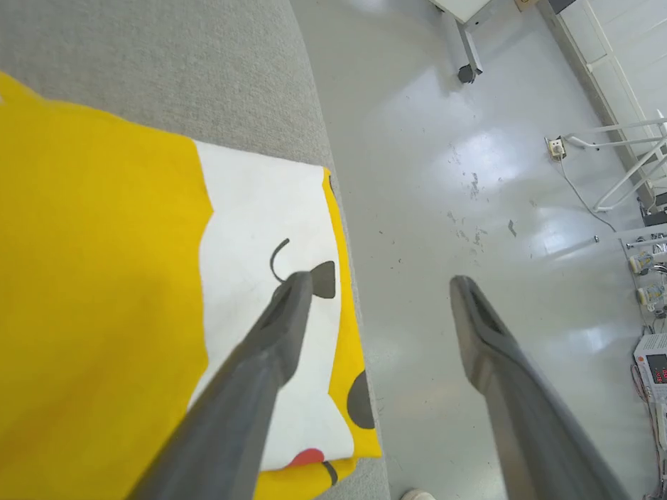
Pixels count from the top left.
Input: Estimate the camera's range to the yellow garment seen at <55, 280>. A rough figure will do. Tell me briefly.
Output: 12 centimeters, roughly.
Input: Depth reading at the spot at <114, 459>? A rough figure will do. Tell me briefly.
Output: Estimated at 12 centimeters.
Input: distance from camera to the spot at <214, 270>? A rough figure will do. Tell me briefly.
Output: Close to 16 centimeters.
